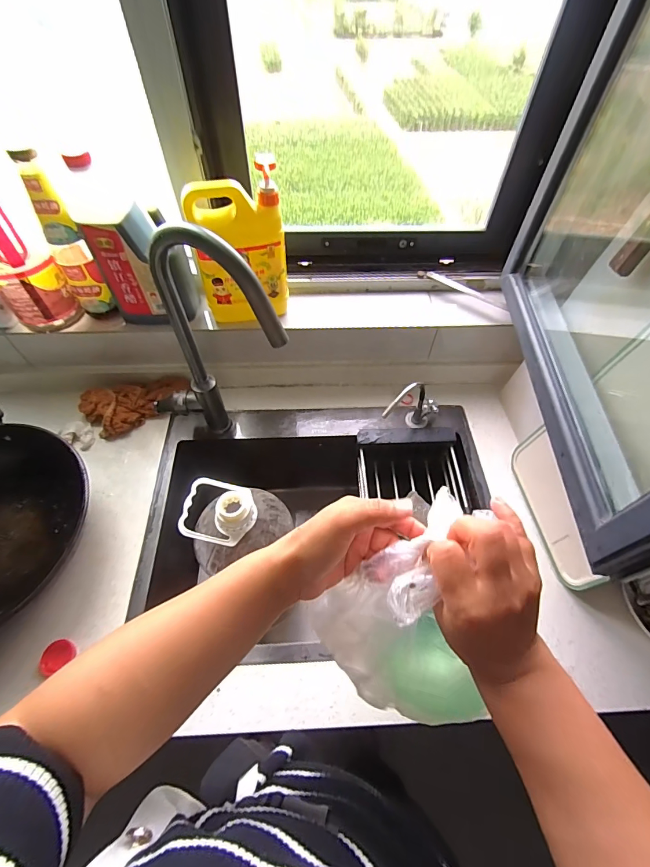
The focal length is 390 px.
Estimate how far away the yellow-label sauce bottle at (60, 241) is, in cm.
63.4
